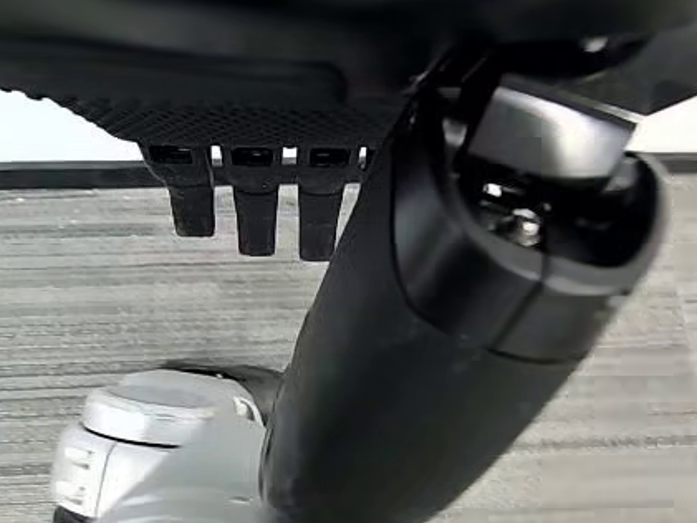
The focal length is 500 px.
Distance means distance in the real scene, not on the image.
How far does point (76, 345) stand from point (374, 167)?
0.580 meters

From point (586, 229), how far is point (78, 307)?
597 millimetres

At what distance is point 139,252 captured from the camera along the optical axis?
571 millimetres

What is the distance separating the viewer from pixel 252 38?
51 mm

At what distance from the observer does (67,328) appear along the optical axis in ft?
1.795

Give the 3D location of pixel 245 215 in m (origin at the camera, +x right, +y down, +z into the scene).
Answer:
(-0.035, -0.016, 0.168)

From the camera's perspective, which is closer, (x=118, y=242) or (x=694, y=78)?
(x=694, y=78)

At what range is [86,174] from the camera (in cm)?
57.3

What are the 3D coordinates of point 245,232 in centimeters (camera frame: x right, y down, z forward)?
(-3.7, -1.1, 17.8)

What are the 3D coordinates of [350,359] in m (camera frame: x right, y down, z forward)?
(0.000, 0.014, 0.074)

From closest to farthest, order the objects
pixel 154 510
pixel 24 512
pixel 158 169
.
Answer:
pixel 158 169 → pixel 154 510 → pixel 24 512

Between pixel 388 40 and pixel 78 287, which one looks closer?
pixel 388 40

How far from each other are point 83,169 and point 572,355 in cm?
62.2

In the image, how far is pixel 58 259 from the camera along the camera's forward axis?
55.7 cm

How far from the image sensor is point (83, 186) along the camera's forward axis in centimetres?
57.4

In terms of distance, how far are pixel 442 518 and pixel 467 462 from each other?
56.5 centimetres

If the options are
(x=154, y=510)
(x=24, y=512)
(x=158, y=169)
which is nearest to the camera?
(x=158, y=169)

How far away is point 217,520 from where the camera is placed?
14.2 centimetres

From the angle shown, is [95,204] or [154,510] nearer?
[154,510]

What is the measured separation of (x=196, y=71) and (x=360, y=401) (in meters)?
0.051

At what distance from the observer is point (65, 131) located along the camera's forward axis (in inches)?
20.94

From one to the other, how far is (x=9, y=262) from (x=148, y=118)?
0.586 m

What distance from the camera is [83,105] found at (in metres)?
0.072
